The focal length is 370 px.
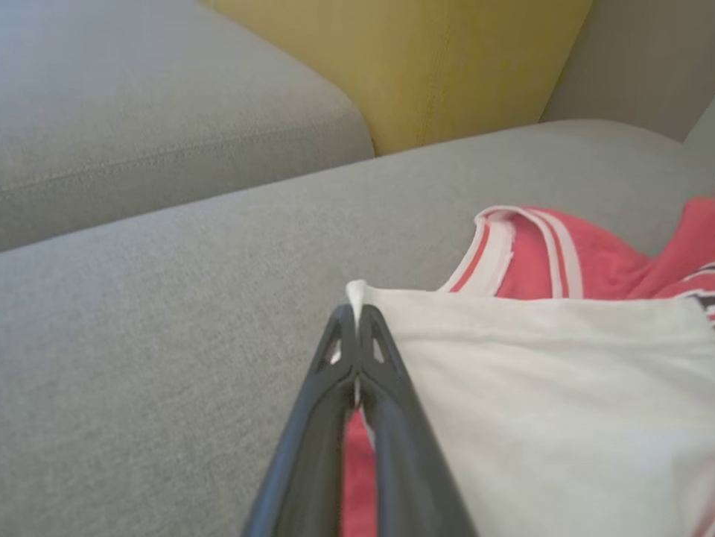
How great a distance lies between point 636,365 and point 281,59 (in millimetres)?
597

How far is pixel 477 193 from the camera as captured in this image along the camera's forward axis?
0.273 metres

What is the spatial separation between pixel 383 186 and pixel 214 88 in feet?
0.901

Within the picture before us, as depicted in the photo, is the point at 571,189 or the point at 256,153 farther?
the point at 256,153

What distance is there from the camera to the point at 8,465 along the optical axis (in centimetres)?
11.2

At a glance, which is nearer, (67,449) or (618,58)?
(67,449)

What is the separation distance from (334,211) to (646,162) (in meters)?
0.341

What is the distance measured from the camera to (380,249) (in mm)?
212

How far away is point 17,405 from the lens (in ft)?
0.416

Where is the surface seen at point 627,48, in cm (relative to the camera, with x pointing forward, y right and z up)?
(51.8, 38.8, 31.7)

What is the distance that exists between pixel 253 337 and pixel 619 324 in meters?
0.148

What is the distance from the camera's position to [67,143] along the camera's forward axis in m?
0.327

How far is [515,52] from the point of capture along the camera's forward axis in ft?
1.627

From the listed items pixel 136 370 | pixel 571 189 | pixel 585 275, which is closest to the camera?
pixel 136 370

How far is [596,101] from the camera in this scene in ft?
1.885

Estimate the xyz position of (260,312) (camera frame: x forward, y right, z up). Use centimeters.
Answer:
(16.9, -4.5, -2.1)

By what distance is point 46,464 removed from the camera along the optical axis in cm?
11.3

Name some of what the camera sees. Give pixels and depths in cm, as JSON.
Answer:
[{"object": "yellow cushion", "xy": [443, 59], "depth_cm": 44.7}, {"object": "white panel", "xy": [564, 388], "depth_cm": 12.4}]
